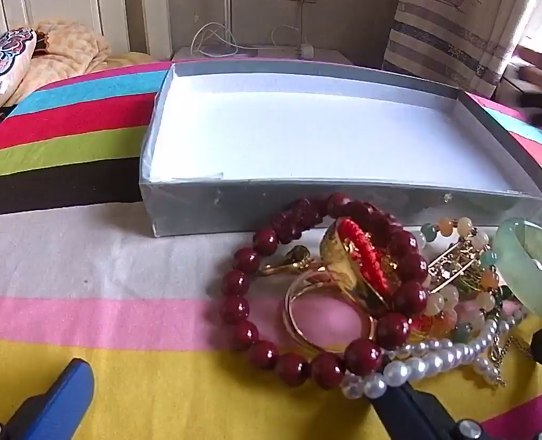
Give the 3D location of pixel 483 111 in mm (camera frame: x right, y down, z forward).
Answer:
(210, -113, 260)

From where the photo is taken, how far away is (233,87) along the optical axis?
0.860ft

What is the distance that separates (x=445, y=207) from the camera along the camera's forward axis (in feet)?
0.521

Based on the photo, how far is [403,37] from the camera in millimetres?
686

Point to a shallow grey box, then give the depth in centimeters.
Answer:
(310, 138), 21.8 centimeters

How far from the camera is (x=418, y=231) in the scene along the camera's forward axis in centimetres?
15.9

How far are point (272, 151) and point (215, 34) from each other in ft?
2.620

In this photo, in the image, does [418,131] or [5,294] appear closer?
[5,294]

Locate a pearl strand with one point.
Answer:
(417, 362)

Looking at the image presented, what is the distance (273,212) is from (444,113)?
265 millimetres

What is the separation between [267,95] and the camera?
264mm

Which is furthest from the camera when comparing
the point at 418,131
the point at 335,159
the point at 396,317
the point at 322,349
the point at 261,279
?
the point at 418,131

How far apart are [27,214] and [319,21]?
1.008m

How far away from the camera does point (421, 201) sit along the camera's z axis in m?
0.153

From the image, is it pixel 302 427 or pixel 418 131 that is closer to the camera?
pixel 302 427

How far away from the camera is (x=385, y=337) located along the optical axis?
0.088 meters

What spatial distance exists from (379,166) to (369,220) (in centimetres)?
10.1

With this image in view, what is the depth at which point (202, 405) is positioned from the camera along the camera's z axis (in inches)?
3.80

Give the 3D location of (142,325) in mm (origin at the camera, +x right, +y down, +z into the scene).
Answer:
(-50, 41, 116)

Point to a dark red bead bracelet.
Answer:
(258, 304)
